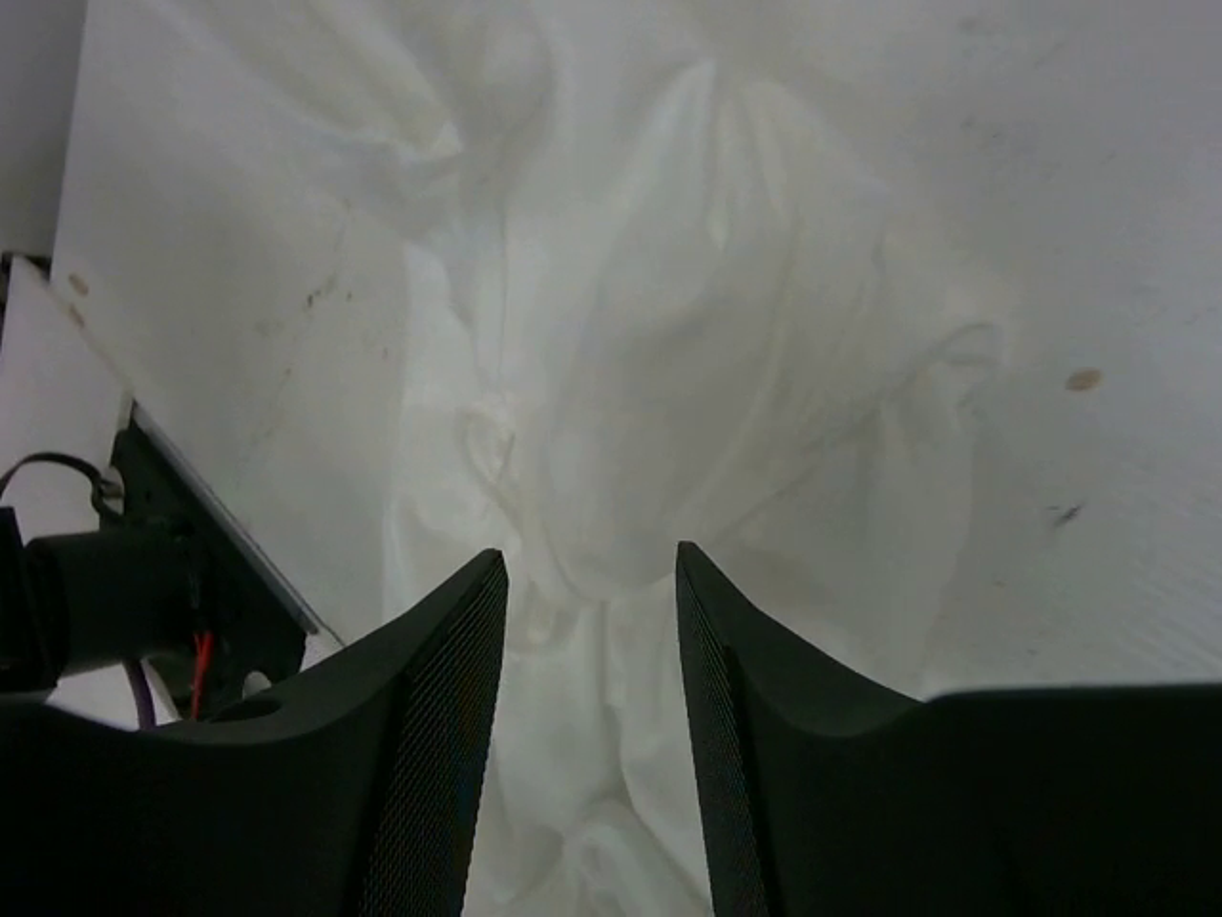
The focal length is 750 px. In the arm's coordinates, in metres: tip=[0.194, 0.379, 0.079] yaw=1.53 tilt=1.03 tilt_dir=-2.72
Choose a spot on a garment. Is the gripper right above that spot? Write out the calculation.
Garment: at (650, 346)
Where the gripper would land: (732, 537)
Gap right in the image ~ -0.023 m
Gap up in the image ~ 0.052 m
Image right, in the arm's axes = (cos(yaw), sin(yaw)) = (cos(1.53), sin(1.53)) = (0.041, 0.999)
Image up, in the arm's axes = (-sin(yaw), cos(yaw)) = (-0.999, 0.041)
Move = gap right * image right + gap up * image up = -0.023 * (0.041, 0.999) + 0.052 * (-0.999, 0.041) = (-0.053, -0.021) m
Goal = tip + move = (0.194, 0.379) + (-0.053, -0.021) = (0.141, 0.358) m
Distance to move = sqrt((-0.053)**2 + (-0.021)**2) = 0.057 m
Lined up (within 0.02 m)? 0.057 >= 0.02, so no
